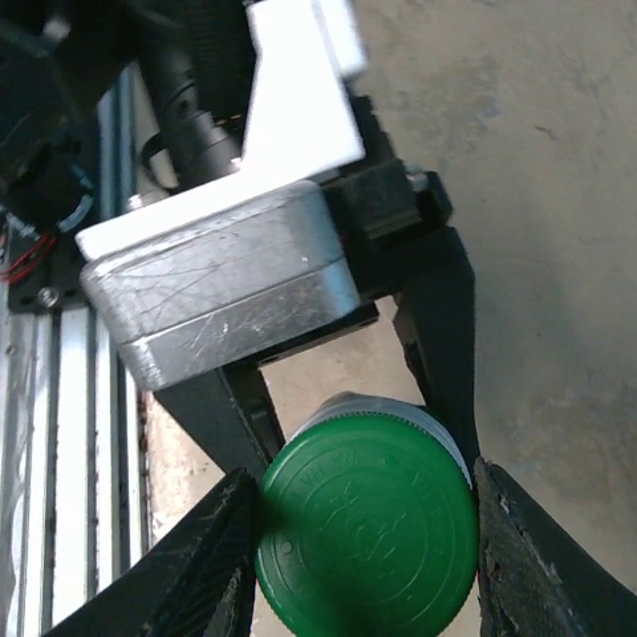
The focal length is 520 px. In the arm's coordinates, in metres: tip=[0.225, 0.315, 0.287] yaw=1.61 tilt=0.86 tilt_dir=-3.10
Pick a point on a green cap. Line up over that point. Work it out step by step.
Green cap: at (368, 547)
Where the gripper would land: (366, 492)
Offset right in the image ≈ 0.000 m
Offset up in the image ≈ -0.009 m
Image right, in the arm's axes = (cos(yaw), sin(yaw)) = (cos(1.61), sin(1.61)) = (-0.039, 0.999)
Image up, in the arm's axes = (-sin(yaw), cos(yaw)) = (-0.999, -0.039)
Move = offset right × image right + offset up × image up = 0.000 × (-0.039, 0.999) + (-0.009) × (-0.999, -0.039) = (0.009, 0.000) m
Goal = tip + move = (0.225, 0.315) + (0.009, 0.000) = (0.234, 0.315) m
Length of the move = √(0.009² + 0.000²) = 0.009 m
Already lined up (within 0.02 m)? 0.009 < 0.02, so yes
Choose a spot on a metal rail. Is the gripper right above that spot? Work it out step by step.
Metal rail: at (41, 491)
Where the gripper would land: (366, 492)
Offset right in the image ≈ -0.235 m
Offset up in the image ≈ 0.013 m
Image right, in the arm's axes = (cos(yaw), sin(yaw)) = (cos(1.61), sin(1.61)) = (-0.039, 0.999)
Image up, in the arm's axes = (-sin(yaw), cos(yaw)) = (-0.999, -0.039)
Move = offset right × image right + offset up × image up = -0.235 × (-0.039, 0.999) + 0.013 × (-0.999, -0.039) = (-0.004, -0.235) m
Goal = tip + move = (0.225, 0.315) + (-0.004, -0.235) = (0.221, 0.080) m
Length of the move = √((-0.004)² + (-0.235)²) = 0.235 m
Lined up (within 0.02 m)? 0.235 ≥ 0.02, so no
